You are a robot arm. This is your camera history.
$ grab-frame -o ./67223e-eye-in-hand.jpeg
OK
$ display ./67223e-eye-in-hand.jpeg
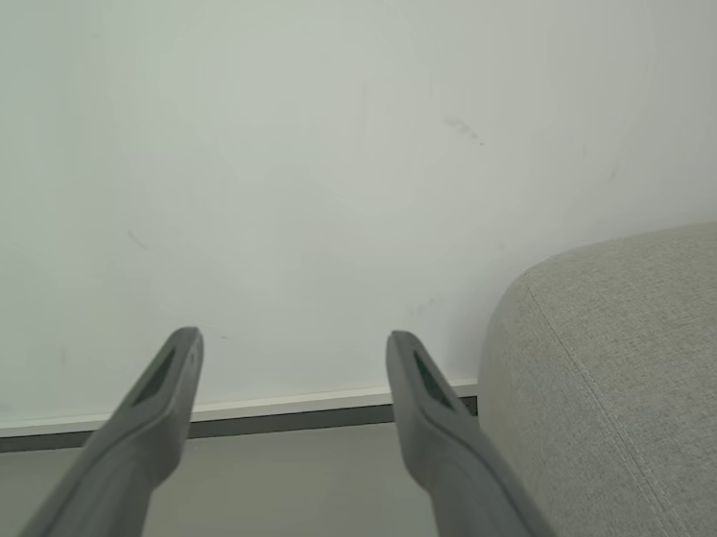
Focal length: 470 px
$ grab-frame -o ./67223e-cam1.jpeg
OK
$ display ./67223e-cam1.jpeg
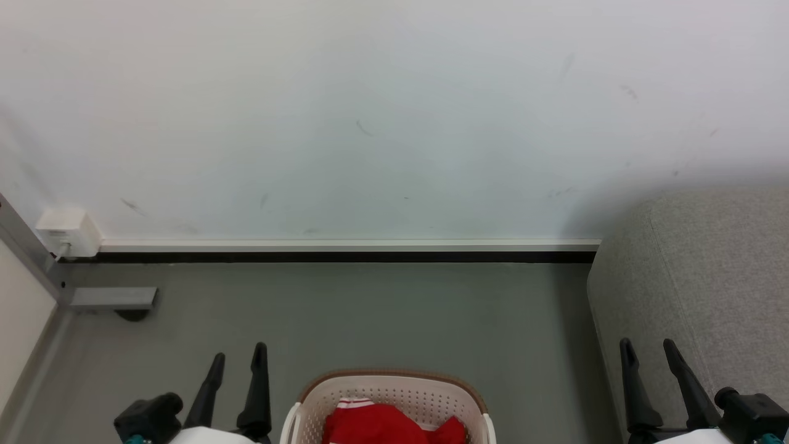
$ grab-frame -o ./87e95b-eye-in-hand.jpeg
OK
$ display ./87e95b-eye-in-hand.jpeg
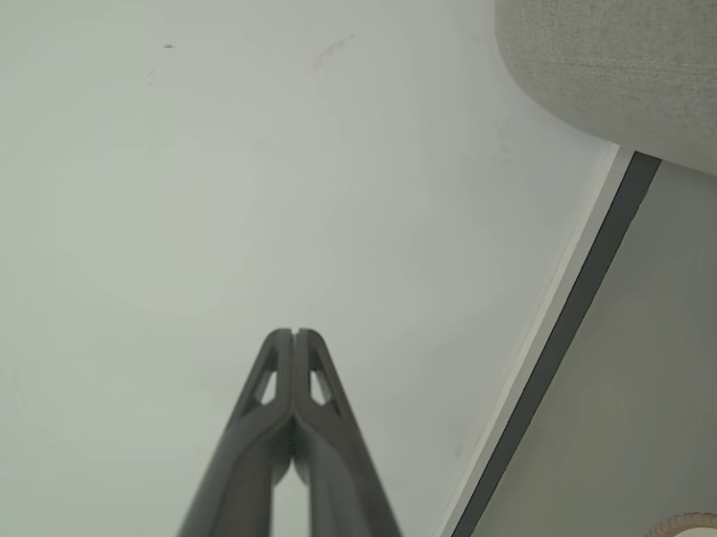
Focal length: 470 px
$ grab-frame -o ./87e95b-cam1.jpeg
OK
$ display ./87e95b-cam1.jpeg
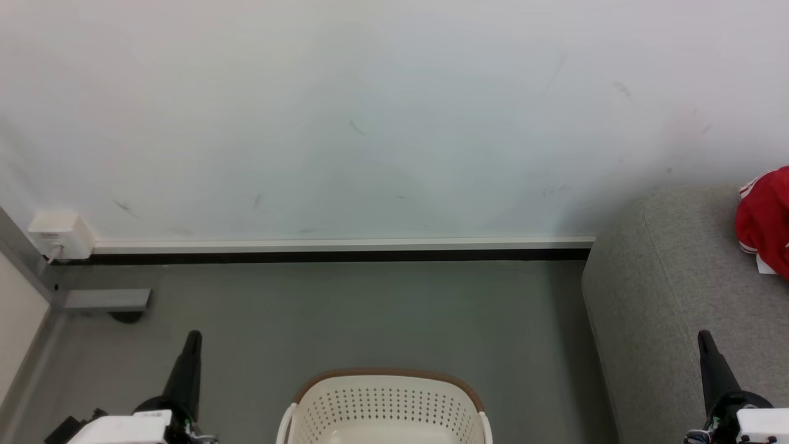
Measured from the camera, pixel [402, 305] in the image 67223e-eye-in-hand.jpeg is 65 cm away.
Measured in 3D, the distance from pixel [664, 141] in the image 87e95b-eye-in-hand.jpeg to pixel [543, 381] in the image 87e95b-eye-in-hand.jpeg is 54 cm.
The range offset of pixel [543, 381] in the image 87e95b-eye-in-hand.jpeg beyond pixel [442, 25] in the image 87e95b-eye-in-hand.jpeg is 23 cm.
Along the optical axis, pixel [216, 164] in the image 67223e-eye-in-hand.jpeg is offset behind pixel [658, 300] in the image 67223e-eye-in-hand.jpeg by 21 cm.
